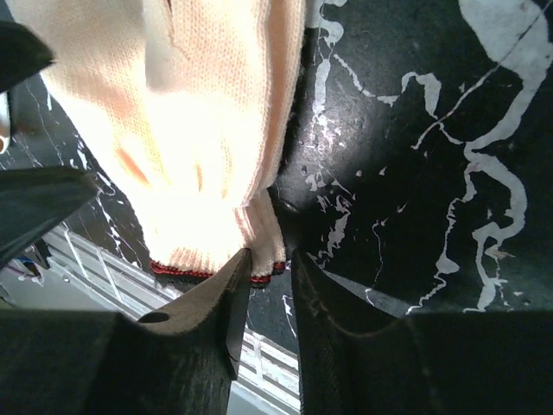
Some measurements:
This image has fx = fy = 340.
* **less depth (pixel (187, 325) vs pixel (276, 60)):** Pixel (187, 325)
* **camera range to pixel (104, 271):** 30.8 centimetres
* **pixel (121, 163) camera range:** 14.2 centimetres
